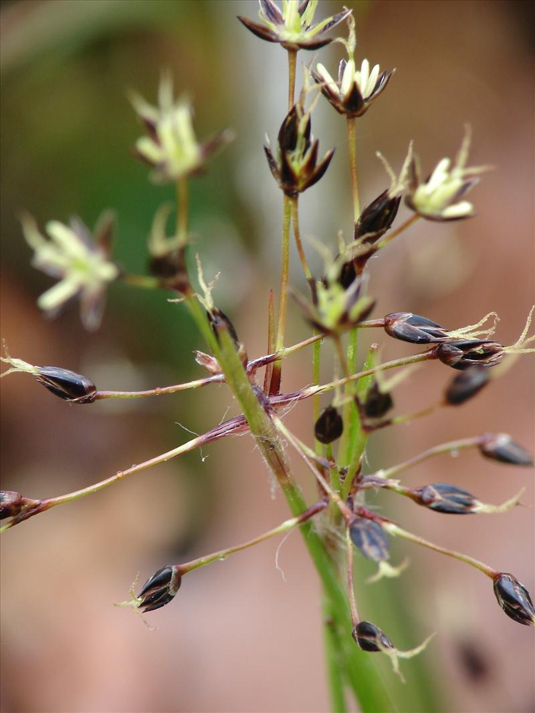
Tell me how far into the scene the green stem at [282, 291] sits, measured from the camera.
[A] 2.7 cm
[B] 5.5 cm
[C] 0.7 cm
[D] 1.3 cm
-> B
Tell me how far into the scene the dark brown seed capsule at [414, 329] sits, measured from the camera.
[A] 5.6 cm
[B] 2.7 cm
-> A
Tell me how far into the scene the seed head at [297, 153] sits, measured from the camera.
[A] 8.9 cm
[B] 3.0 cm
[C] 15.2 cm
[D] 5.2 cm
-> D
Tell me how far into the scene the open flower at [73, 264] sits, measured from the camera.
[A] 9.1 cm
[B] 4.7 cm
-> B
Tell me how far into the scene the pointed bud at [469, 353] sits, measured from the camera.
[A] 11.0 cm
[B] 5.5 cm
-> B
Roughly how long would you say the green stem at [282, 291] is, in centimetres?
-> 1.0 cm
